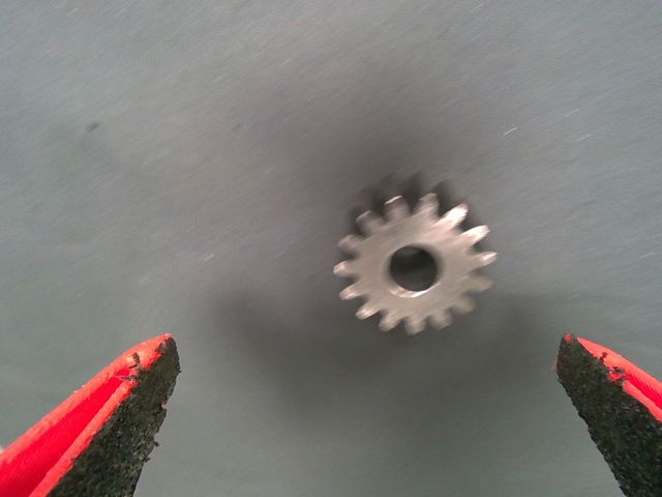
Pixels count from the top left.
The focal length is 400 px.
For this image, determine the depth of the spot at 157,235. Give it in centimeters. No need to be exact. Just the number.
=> 14
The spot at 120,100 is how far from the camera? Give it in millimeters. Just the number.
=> 121
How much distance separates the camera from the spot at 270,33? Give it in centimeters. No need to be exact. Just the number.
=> 11
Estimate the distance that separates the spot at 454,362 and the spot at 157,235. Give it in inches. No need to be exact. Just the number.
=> 5
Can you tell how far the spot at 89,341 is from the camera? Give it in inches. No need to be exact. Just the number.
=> 6
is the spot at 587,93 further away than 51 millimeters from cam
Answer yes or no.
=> yes
